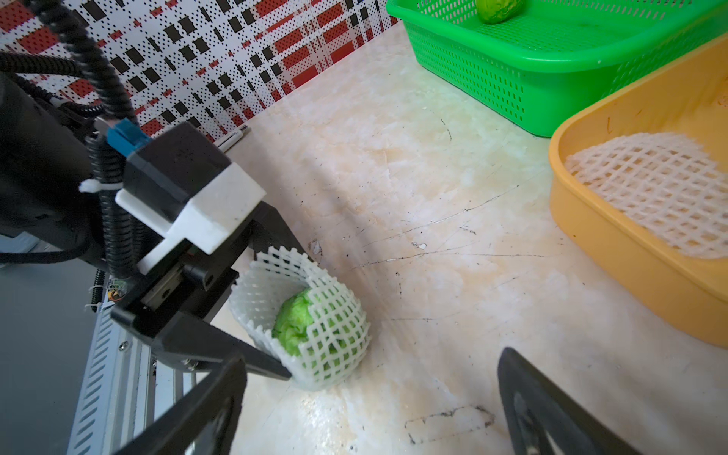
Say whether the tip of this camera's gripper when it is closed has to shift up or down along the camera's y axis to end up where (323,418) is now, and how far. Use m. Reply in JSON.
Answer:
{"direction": "down", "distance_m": 0.087}

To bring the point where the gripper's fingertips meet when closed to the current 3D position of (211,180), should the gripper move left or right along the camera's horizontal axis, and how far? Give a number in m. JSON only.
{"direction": "left", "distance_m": 0.067}

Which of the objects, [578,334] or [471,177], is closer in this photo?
[578,334]

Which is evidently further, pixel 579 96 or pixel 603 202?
pixel 579 96

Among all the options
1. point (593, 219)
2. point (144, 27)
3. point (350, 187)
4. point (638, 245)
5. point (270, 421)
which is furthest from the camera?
point (144, 27)

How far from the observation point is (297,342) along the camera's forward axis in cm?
16.3

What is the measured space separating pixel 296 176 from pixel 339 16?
46.3 centimetres

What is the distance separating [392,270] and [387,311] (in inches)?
1.43

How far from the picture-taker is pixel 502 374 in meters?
0.097

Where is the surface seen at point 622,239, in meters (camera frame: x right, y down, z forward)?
(0.154, 0.009, 0.153)

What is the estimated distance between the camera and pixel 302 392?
20.7 centimetres

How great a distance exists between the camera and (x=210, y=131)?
605 mm

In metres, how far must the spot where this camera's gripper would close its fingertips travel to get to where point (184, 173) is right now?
0.102

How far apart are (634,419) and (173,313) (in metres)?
0.278

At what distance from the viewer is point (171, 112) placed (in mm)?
550

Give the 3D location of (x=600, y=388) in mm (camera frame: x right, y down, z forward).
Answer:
(142, 93, 155)

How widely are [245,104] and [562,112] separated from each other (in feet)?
2.053

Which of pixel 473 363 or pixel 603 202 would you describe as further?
pixel 473 363

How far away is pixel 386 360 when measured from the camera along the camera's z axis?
0.660 feet

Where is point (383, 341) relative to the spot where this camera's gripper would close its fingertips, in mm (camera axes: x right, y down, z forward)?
(14, 40, 114)

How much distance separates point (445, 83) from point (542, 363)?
0.369 metres

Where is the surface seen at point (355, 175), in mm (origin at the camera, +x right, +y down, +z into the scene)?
(-14, -60, 340)

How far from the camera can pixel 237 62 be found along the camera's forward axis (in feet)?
1.836

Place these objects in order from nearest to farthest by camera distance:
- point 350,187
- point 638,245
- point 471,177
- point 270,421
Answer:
point 638,245, point 270,421, point 471,177, point 350,187

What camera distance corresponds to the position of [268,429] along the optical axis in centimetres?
20.0

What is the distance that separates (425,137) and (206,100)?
0.515 meters

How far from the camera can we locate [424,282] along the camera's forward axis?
0.227m
